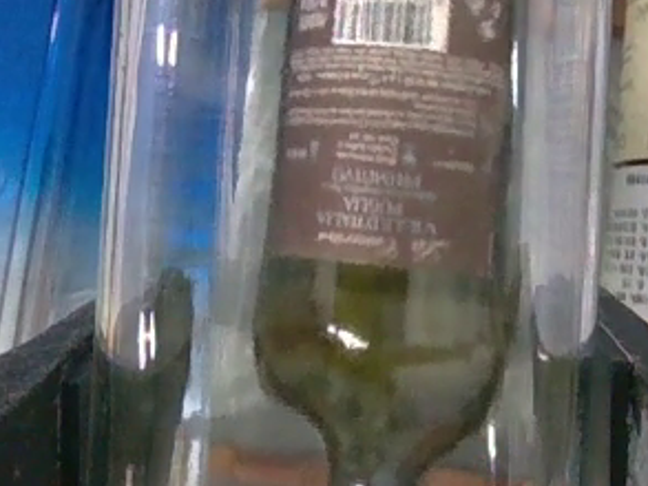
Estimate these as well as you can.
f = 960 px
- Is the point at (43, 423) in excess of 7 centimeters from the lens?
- yes
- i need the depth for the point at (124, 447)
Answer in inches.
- 4.4 inches
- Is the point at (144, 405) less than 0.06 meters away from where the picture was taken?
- no
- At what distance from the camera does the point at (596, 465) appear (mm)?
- 100 millimeters
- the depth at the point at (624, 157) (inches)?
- 9.8 inches
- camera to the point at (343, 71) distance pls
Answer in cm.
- 11.3 centimeters
